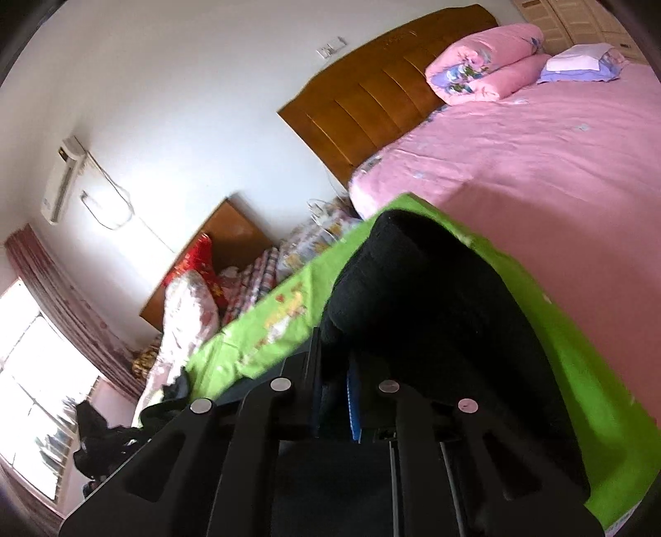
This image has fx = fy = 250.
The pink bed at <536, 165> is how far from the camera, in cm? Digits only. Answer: 36.7
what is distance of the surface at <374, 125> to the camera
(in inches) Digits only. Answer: 49.4
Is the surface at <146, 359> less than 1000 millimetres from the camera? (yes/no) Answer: No
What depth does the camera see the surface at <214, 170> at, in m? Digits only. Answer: 1.458
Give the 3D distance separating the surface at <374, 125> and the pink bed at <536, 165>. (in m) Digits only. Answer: 1.091
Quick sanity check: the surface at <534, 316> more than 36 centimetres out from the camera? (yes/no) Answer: No
